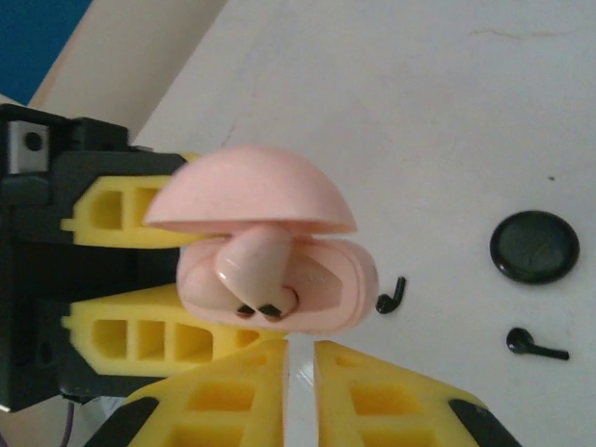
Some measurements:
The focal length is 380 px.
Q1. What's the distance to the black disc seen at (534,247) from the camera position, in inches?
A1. 9.4 in or so.

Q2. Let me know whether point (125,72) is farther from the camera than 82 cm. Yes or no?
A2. No

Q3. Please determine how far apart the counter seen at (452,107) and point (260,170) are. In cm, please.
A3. Roughly 29.8 cm.

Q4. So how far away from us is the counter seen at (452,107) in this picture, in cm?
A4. 31.8 cm.

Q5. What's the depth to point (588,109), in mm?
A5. Depth: 262 mm.

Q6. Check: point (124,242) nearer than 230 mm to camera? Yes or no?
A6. Yes

